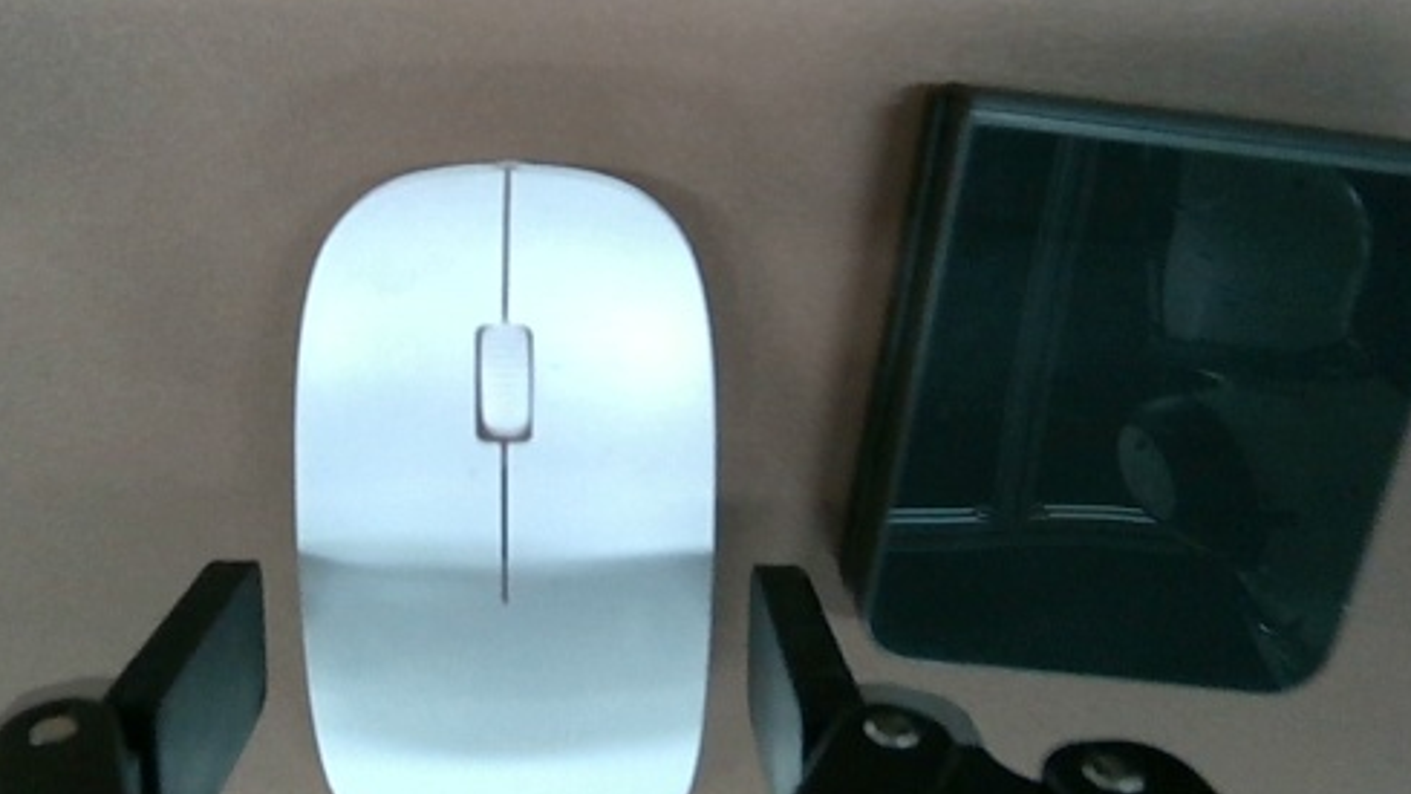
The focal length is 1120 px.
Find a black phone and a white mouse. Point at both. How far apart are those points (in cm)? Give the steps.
Black phone: pixel (1158, 399), depth ≈ 15.3 cm
White mouse: pixel (503, 526), depth ≈ 14.5 cm
Gap in the image plane ≈ 9.1 cm
Depth gap = 15.3 - 14.5 = 0.8 cm
Total distance = √(gap in the image plane² + depth gap²) = √(9.1² + 0.8²) = 9.1 cm
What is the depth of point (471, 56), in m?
0.155
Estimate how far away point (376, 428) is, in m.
0.144
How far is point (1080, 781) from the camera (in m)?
0.104
